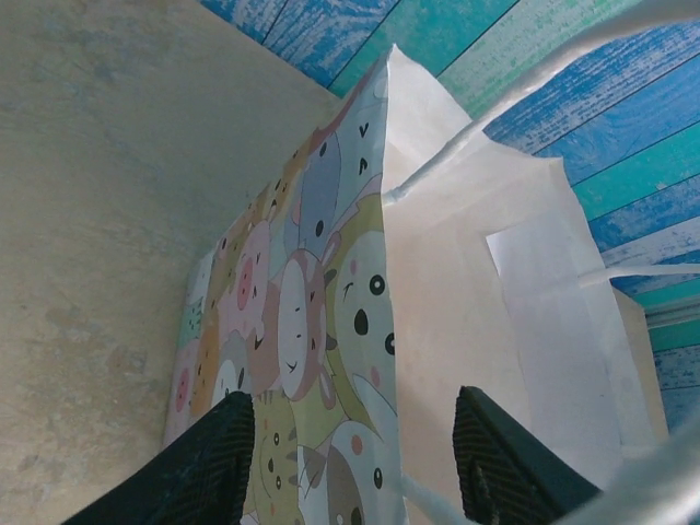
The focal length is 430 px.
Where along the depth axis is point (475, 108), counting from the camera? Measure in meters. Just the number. 0.554
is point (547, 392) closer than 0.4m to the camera yes
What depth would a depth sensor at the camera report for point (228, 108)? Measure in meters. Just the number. 0.434
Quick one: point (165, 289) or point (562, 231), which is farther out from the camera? point (165, 289)
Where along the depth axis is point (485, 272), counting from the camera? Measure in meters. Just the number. 0.242
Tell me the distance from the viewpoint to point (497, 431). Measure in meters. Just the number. 0.069
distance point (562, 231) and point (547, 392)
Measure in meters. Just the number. 0.078
